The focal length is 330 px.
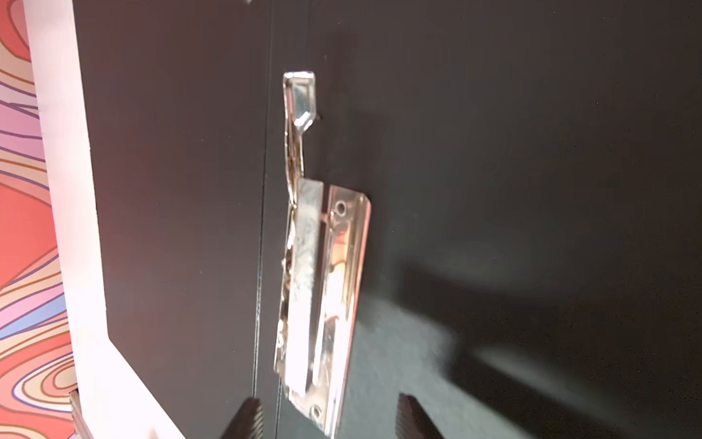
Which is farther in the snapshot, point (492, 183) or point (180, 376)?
point (180, 376)

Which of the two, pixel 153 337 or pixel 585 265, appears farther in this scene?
pixel 153 337

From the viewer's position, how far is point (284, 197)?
0.14 meters

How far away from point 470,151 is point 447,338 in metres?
0.05

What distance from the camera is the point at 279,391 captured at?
156mm

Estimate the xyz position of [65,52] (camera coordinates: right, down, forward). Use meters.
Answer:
(-0.265, -0.146, 0.286)

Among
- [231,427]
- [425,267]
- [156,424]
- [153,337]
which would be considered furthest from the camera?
[156,424]

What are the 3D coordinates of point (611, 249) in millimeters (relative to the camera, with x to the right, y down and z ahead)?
(58, 7, 77)

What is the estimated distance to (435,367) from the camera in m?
0.10

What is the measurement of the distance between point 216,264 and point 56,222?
0.39 m

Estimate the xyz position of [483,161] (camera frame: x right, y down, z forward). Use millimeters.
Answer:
(35, -14, 90)

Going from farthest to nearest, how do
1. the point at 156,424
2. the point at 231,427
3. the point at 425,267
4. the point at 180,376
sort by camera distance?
the point at 156,424
the point at 180,376
the point at 425,267
the point at 231,427

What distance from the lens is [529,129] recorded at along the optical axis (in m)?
0.08

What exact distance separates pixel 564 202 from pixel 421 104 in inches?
1.72

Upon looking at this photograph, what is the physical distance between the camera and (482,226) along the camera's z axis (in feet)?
0.30

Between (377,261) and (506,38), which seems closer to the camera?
(506,38)

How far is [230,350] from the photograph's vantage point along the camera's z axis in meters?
0.18

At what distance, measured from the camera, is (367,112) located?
10.8cm

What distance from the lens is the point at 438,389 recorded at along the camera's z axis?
0.346ft

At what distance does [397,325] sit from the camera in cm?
11.2

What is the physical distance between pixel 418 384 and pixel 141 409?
1.031 ft

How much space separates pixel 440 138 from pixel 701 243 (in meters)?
0.06

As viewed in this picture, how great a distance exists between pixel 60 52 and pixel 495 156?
40.0 centimetres
